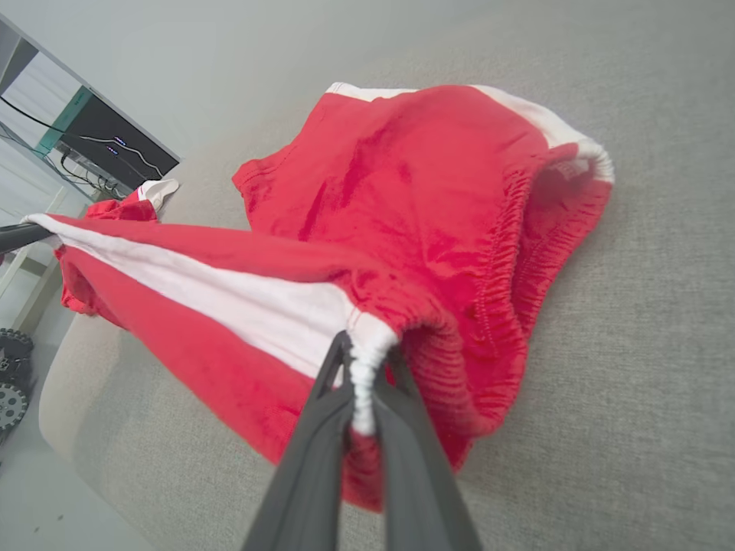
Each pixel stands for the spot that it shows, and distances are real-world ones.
From pixel (x=680, y=236) to pixel (x=154, y=99) it is 1072 mm.
The z-distance from the camera to pixel (x=590, y=292) is 154 mm.
Pixel (x=469, y=82) sits 284 mm from the camera.
Of pixel (x=154, y=99) and pixel (x=619, y=389), the one nearer the lens is pixel (x=619, y=389).
